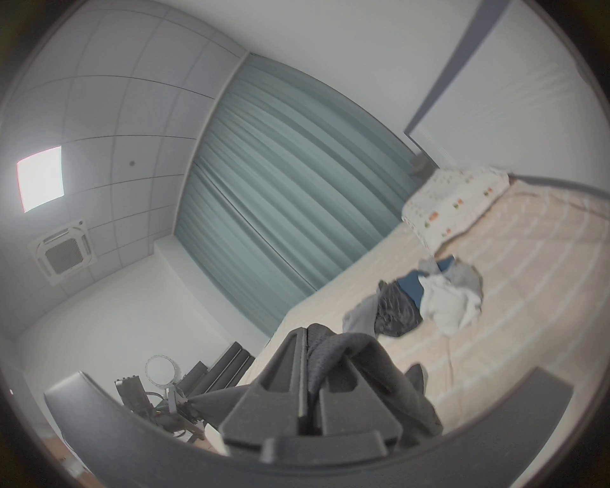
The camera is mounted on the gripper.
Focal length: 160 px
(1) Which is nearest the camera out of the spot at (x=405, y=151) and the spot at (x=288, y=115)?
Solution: spot at (x=405, y=151)
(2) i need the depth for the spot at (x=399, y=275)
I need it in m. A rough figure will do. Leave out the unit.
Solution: 0.6
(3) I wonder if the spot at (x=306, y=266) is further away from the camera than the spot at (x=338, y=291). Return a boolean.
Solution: True
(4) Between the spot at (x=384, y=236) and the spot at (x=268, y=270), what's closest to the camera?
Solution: spot at (x=384, y=236)
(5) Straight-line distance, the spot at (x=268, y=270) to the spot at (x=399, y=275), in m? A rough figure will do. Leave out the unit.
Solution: 1.7
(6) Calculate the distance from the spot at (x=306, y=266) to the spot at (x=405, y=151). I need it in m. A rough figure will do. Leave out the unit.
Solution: 1.5
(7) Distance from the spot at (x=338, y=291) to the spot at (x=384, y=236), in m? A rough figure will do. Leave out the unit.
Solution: 0.7
